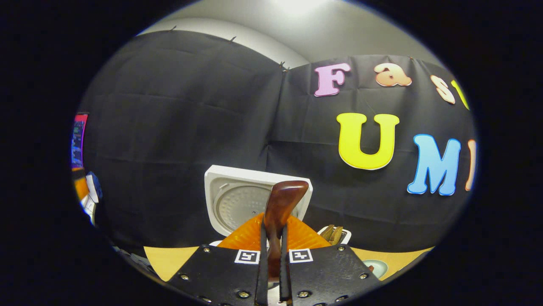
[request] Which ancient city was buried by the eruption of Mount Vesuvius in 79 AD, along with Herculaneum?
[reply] Pompeii was buried by the eruption.
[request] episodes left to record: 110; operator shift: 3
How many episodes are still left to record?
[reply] 110 episodes
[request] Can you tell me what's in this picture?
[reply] A gripper holds a glossy reddish-brown object near a white square item, with a black cloth backdrop decorated with large colorful letters behind it.
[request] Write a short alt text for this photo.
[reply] A fisheye view from a gripper holding a reddish-brown object in front of a dark cloth with colorful letters on it.
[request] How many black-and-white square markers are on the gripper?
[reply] Two
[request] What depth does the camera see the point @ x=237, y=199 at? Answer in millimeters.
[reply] Close to 292 millimeters.
